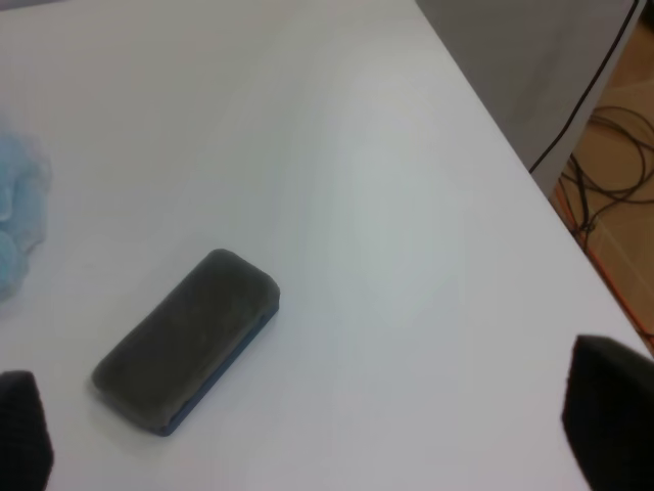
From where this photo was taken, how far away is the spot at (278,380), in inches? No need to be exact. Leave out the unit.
12
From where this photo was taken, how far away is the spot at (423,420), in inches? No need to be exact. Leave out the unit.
11
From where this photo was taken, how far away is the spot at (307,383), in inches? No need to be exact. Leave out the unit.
12
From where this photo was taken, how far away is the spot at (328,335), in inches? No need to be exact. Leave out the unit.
12
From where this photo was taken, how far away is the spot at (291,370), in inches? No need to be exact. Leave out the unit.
12
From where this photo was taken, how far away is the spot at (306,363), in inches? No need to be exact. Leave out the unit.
12
